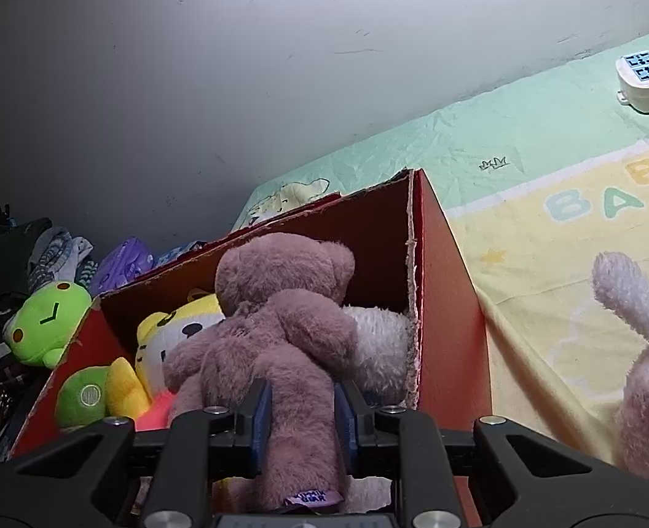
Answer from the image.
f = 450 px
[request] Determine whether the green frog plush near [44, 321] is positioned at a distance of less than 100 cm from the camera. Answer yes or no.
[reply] yes
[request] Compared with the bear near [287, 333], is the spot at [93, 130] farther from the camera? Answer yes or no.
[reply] yes
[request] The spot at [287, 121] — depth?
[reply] ~66.6 cm
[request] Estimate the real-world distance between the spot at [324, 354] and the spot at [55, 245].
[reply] ~74.2 cm
